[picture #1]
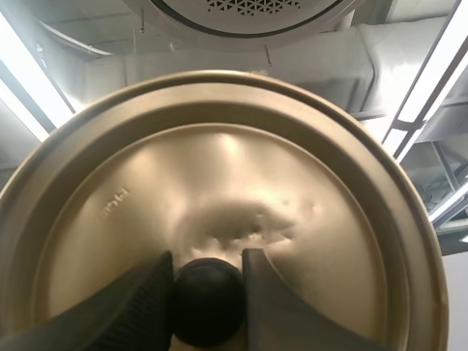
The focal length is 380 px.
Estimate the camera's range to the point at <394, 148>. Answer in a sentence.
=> I'd say 2.19 metres.
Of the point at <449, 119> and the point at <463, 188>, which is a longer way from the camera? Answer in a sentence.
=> The point at <463, 188> is farther.
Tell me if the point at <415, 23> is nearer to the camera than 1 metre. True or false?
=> False
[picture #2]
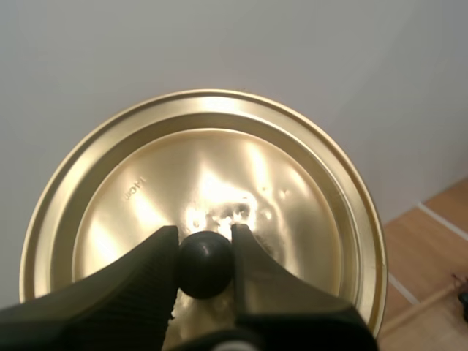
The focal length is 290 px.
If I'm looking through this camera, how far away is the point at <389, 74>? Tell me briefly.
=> 0.35 metres or so.
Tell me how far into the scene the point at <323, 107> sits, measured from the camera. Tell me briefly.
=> Somewhere near 0.33 metres.
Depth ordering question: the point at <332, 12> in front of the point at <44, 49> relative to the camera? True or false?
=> False
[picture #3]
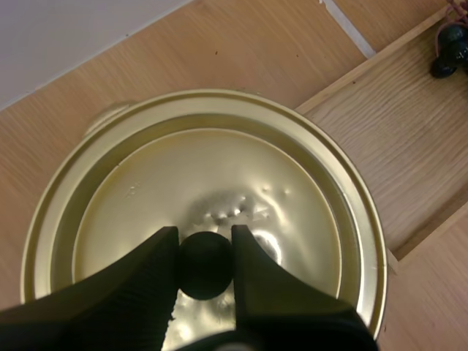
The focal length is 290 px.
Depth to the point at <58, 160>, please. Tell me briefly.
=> Approximately 0.24 metres.
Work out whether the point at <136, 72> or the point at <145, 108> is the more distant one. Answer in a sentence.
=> The point at <136, 72> is the farther one.
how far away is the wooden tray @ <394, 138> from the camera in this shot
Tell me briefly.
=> Close to 0.26 metres.
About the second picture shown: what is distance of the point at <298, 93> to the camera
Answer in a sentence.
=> That's 0.31 metres.
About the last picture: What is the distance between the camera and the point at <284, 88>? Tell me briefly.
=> Depth: 0.27 metres.
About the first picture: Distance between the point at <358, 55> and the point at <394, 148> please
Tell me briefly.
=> roughly 0.65 metres
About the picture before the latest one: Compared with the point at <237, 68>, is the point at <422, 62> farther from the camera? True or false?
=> True
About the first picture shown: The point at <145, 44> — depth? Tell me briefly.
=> Roughly 2.01 metres from the viewpoint.
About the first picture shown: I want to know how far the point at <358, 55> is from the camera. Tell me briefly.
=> Approximately 1.86 metres.
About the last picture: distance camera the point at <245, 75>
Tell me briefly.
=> Depth: 0.27 metres.
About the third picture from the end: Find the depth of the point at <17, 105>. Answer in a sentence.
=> The depth is 1.67 metres.
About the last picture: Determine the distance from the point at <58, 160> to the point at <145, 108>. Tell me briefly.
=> Roughly 0.14 metres in a straight line.
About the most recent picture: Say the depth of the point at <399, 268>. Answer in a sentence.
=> It's roughly 0.23 metres from the lens.
